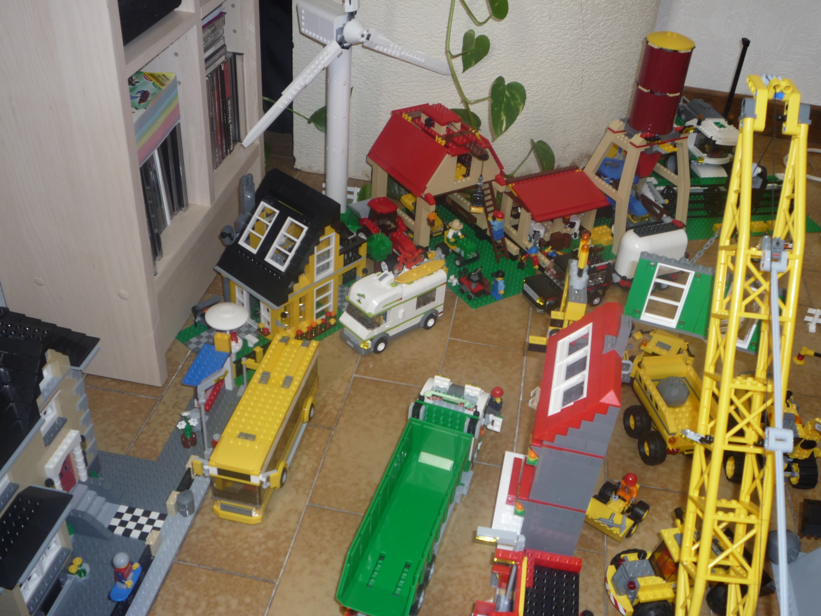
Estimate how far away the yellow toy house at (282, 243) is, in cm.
104.6
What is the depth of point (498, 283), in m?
1.14
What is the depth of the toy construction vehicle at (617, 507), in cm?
85.3
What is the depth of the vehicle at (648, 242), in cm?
118.2
